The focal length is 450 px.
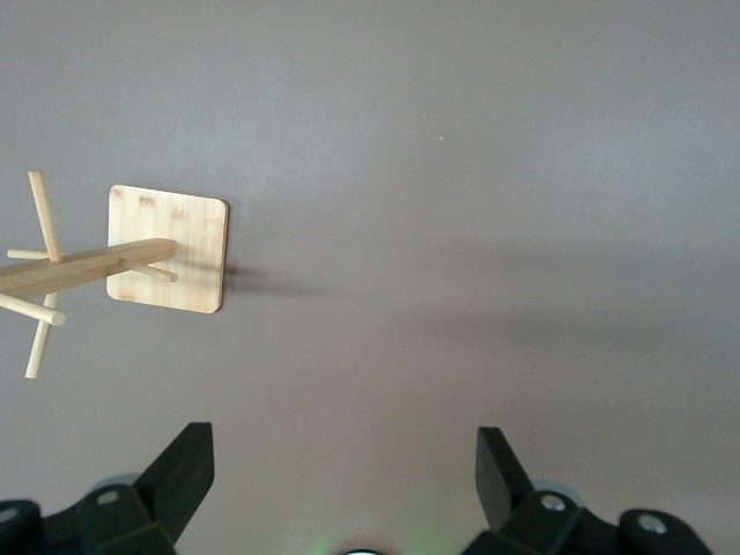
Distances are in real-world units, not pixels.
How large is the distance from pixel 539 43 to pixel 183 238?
20.89 inches

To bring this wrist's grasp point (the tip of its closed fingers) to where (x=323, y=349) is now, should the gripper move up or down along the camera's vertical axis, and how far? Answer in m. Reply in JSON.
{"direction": "down", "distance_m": 0.034}

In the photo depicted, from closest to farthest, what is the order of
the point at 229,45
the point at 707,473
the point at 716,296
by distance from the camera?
the point at 229,45
the point at 716,296
the point at 707,473

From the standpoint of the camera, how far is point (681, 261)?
1.986ft

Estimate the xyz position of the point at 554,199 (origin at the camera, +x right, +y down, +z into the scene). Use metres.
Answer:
(0.241, -0.111, 0.595)

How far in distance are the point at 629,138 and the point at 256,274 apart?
53.0 centimetres

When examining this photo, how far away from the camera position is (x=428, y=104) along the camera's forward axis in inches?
22.79

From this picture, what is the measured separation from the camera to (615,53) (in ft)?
1.840

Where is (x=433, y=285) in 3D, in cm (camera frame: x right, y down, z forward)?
(8.2, 0.4, 62.1)

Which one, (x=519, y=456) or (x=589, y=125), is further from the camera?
(x=519, y=456)

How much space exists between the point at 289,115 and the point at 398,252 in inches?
9.11

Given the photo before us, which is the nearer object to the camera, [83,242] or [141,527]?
[141,527]

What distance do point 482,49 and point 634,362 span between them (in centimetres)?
47.6

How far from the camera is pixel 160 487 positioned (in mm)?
116

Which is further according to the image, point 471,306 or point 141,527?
point 471,306

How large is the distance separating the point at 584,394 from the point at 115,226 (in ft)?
2.300

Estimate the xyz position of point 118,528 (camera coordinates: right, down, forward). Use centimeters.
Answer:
(-5.5, 5.4, 9.6)

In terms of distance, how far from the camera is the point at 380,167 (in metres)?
0.595

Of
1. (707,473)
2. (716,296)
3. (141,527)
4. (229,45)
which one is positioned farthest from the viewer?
(707,473)

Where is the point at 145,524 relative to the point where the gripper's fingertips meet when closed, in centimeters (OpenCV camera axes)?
(-4.1, -0.8, -6.4)

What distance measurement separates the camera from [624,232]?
0.600 meters

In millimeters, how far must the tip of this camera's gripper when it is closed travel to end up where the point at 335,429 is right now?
526

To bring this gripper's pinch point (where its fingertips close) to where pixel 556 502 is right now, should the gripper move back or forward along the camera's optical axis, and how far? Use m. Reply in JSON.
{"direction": "back", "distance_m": 0.059}

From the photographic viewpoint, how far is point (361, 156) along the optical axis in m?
0.593

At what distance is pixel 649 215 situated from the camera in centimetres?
59.5

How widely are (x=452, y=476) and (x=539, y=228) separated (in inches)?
15.24

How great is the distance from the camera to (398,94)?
1.895ft
